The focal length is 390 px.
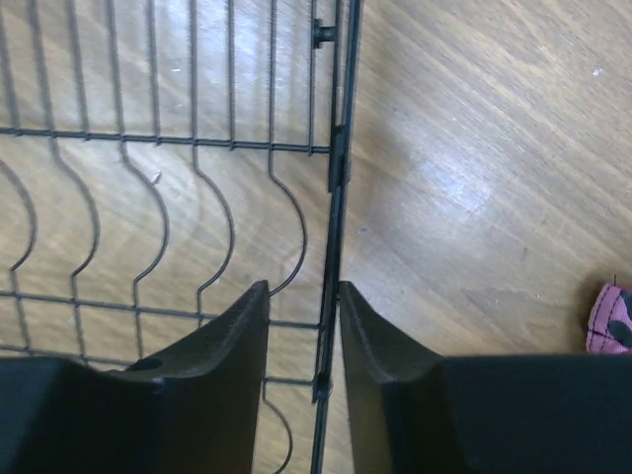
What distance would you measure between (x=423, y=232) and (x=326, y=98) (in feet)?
0.274

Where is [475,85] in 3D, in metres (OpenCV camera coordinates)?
(0.073, -0.071, 0.178)

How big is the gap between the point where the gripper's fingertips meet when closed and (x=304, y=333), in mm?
87

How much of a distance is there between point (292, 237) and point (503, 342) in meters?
0.132

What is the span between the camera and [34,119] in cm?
20.6

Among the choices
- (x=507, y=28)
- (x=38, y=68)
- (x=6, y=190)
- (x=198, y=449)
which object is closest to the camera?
(x=198, y=449)

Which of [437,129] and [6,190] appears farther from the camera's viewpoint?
[6,190]

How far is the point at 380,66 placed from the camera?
7.09 inches

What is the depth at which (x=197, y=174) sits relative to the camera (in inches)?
8.09

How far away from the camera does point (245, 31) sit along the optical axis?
0.182 m

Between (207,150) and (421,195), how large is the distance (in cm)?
11.2

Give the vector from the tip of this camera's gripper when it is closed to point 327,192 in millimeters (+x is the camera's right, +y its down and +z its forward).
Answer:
(11, -44, 52)

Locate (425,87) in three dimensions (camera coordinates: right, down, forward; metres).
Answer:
(0.050, -0.071, 0.181)

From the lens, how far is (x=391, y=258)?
20.8 cm

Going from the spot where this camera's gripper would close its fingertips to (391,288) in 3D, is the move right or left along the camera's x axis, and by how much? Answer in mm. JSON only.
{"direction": "right", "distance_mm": 46}

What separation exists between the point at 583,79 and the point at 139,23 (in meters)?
0.209

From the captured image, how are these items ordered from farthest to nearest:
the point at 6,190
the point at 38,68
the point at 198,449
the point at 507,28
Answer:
the point at 6,190
the point at 38,68
the point at 507,28
the point at 198,449

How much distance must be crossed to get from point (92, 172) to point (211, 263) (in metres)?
0.082

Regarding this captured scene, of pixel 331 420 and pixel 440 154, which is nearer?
pixel 440 154

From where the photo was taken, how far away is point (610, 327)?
18.2cm

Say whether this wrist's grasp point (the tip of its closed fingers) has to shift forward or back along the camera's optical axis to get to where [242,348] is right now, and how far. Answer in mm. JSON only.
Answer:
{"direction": "back", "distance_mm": 61}

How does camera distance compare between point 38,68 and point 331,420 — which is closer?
point 38,68

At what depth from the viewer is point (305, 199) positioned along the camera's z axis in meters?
0.204

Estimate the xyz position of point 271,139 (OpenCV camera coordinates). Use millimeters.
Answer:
(-24, -50, 195)

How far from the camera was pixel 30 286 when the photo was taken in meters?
0.239

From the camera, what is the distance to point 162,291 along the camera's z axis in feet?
0.754

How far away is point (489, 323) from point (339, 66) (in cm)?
15.7
